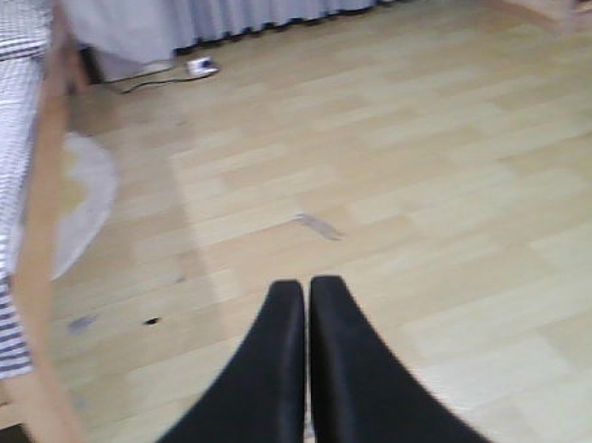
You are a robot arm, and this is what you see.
### quick q: the point at (24, 63) under 1m from the cam? Answer yes or no.
No

### What is the depth value of the point at (341, 164)?
2.03m

### Estimate the distance from the camera to the point at (197, 143).
2.30m

### How much deeper does the point at (107, 53) sit in the image than the point at (243, 317)?
1.33m

### What's the range from the camera to the point at (242, 160)?
2.14m

